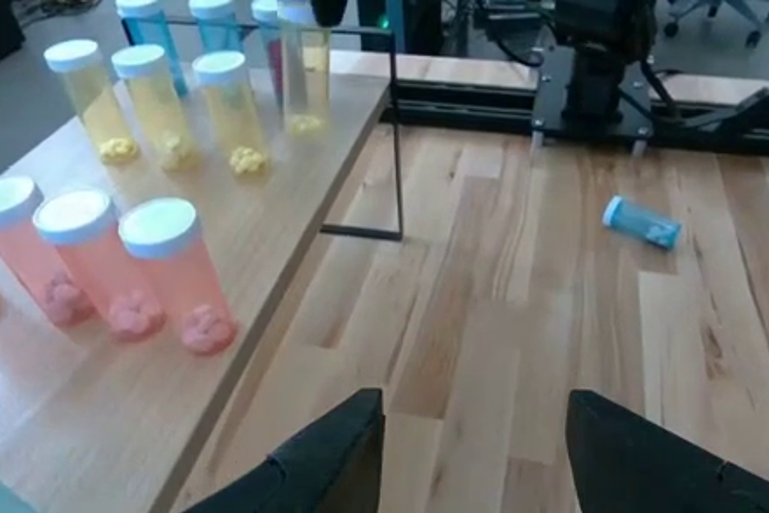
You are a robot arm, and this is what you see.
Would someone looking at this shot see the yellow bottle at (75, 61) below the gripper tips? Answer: no
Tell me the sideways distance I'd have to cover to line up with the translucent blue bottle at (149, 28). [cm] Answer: left by 18.8 cm
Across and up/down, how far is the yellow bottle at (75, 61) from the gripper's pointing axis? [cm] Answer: left by 19.9 cm, up by 8.2 cm
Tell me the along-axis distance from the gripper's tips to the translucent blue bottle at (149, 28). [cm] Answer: 29.0 cm
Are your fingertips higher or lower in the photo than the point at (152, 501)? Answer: higher
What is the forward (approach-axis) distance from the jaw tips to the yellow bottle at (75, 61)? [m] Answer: 0.224 m
